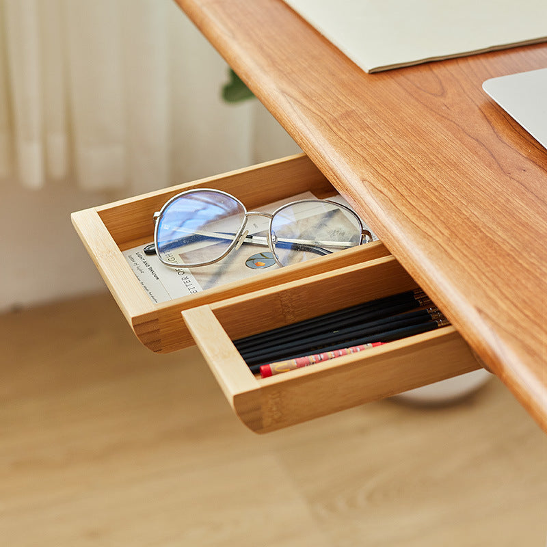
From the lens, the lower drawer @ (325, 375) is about 59.9 centimetres away.
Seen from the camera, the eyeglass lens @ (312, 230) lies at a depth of 75.3 centimetres.
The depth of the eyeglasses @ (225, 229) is 77.3 centimetres.
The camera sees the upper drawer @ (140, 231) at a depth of 78.5 centimetres.
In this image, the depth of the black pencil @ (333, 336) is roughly 66.8 centimetres.
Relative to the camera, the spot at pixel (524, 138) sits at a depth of 68.7 centimetres.
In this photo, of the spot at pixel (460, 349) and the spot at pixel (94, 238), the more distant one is the spot at pixel (94, 238).
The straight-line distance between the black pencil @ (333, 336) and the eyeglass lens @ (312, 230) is 10.8 centimetres.
